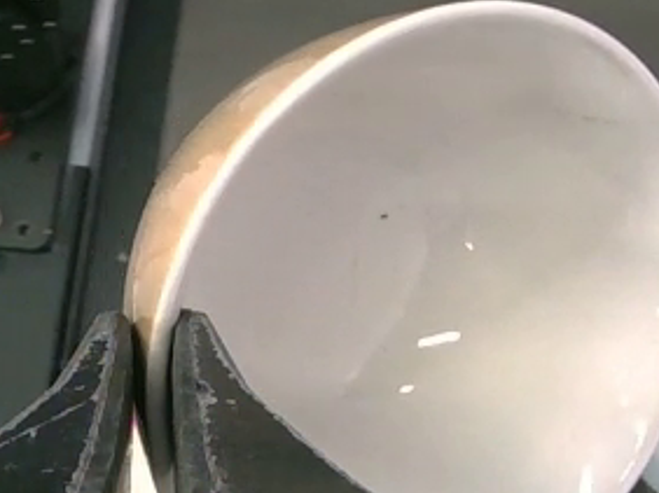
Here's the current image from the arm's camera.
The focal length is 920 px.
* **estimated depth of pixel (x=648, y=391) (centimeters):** 18.4
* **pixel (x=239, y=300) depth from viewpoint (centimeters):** 17.0
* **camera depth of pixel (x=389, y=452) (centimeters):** 18.9
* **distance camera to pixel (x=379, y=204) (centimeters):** 18.2
